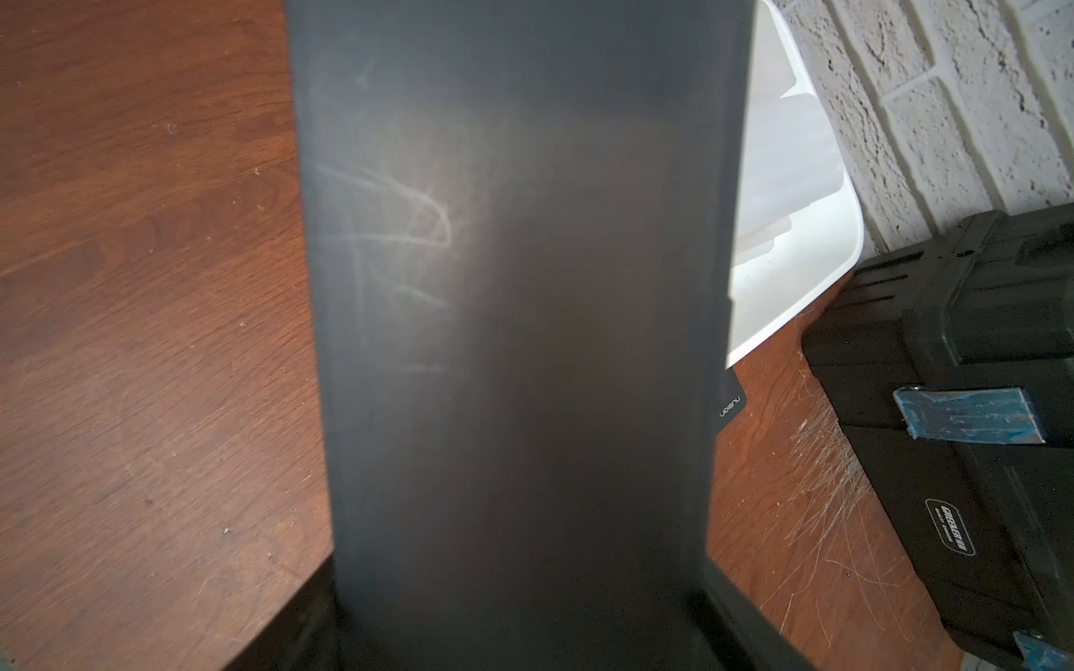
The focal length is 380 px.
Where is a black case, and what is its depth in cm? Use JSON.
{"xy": [952, 313], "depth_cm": 28.8}
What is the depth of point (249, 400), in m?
0.21
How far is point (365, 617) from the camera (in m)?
0.06
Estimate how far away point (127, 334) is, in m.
0.19
